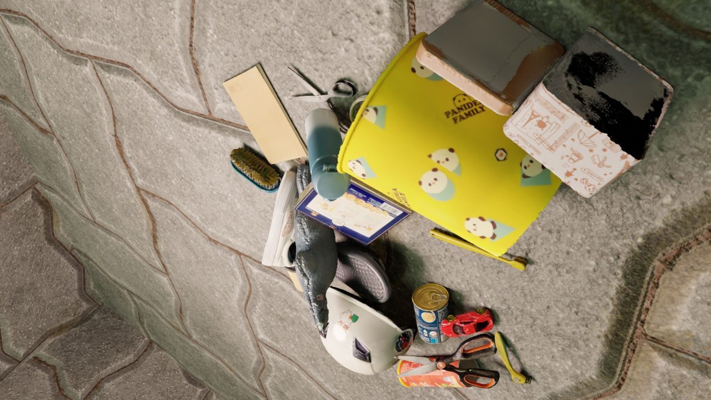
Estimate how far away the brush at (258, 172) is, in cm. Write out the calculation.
Edge pixels: (231, 150), (279, 186)
Real span across the view: about 14.1 cm
Apparent span = sqrt((279 - 231)^2 + (186 - 150)^2) = 60 px
Focal length: about 510 px
Depth = focal length * real span / apparent span = 510 * 14.1 / 60 = 119.8 cm
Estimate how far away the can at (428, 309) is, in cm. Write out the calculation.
Edge pixels: (431, 283), (431, 343)
Real span across the view: about 12.9 cm
Apparent span = 343 - 283 = 60 px
Depth = focal length * real span / apparent span = 510 * 12.9 / 60 = 109.7 cm
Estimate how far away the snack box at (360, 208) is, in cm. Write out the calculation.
Edge pixels: (307, 187), (390, 228)
Real span across the view: about 18.4 cm
Apparent span = sqrt((390 - 307)^2 + (228 - 187)^2) = 93 px
Depth = focal length * real span / apparent span = 510 * 18.4 / 93 = 100.9 cm
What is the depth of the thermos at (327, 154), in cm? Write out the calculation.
Edge pixels: (316, 108), (334, 199)
Real span across the view: about 15.8 cm
Apparent span = sqrt((334 - 316)^2 + (199 - 108)^2) = 93 px
Depth = focal length * real span / apparent span = 510 * 15.8 / 93 = 86.6 cm
